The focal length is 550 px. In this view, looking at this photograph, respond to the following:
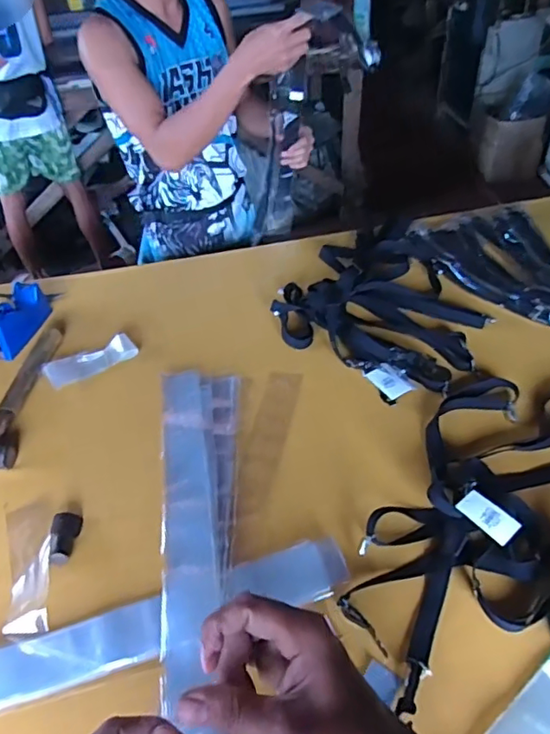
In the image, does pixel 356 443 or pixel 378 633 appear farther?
pixel 356 443

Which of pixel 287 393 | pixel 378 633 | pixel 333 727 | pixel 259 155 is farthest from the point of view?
pixel 259 155

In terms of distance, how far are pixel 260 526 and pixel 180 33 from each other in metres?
0.963

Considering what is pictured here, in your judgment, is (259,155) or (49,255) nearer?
(259,155)

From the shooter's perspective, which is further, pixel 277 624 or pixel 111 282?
pixel 111 282

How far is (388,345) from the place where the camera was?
38.40 inches

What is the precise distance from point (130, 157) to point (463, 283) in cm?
77.8

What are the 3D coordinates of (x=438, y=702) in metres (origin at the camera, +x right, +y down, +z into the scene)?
(0.182, 0.373, 0.613)

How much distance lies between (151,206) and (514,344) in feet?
2.745

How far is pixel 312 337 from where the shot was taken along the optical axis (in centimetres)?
103.9

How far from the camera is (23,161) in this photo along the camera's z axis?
78.83 inches

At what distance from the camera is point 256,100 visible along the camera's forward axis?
1258 mm

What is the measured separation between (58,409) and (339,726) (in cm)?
77.0

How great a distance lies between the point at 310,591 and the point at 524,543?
0.293m

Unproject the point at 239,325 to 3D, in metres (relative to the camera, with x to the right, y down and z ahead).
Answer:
(-0.071, -0.083, 1.090)

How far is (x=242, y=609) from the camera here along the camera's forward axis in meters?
0.318

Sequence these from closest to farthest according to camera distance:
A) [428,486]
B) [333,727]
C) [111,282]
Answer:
[333,727]
[428,486]
[111,282]

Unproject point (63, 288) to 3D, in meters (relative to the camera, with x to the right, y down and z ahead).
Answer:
(-0.450, -0.166, 1.173)

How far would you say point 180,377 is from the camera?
3.216 ft

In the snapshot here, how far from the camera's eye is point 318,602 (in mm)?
712

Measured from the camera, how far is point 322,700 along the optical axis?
0.302 meters

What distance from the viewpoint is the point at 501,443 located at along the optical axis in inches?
33.69

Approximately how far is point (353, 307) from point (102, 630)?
70.4cm
